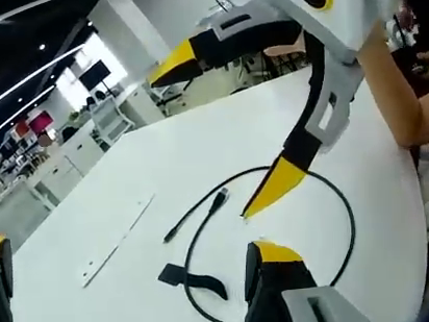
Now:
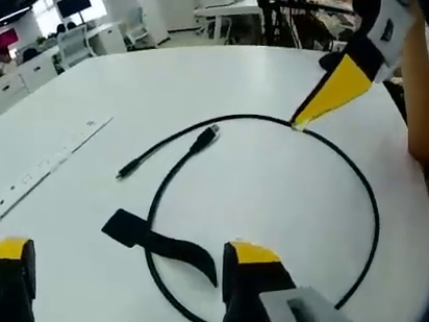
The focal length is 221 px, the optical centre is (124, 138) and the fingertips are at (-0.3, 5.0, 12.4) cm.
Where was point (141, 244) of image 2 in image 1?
[182, 282]
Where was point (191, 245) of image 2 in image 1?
[210, 278]
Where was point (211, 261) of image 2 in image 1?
[223, 286]
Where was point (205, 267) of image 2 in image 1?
[219, 290]
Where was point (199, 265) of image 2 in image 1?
[216, 289]
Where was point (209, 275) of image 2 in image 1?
[221, 295]
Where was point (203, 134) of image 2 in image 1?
[217, 198]
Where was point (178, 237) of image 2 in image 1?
[204, 274]
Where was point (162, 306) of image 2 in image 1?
out of view
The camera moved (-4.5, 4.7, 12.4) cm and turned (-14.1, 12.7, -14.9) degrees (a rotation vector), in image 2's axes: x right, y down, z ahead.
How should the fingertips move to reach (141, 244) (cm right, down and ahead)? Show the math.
Same point in image 1: (182, 282)
Lens distortion: too large to triangulate
Depth by eye ≈ 19.9 cm
Right of the camera ≈ 1.6 cm
Down from the camera ≈ 10.4 cm
From the fingertips = (right, down, depth) - fingertips = (1.6, 10.4, 19.9) - (-0.3, 5.0, 12.4) = (1.9, 5.4, 7.5) cm
Would the fingertips close on that exact spot? no
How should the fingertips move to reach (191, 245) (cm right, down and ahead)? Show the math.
Same point in image 1: (210, 278)
Lens distortion: too large to triangulate
Depth by eye ≈ 17.2 cm
Right of the camera ≈ 5.8 cm
Down from the camera ≈ 9.4 cm
From the fingertips = (right, down, depth) - fingertips = (5.8, 9.4, 17.2) - (-0.3, 5.0, 12.4) = (6.1, 4.4, 4.8) cm
Would the fingertips close on that exact spot? no
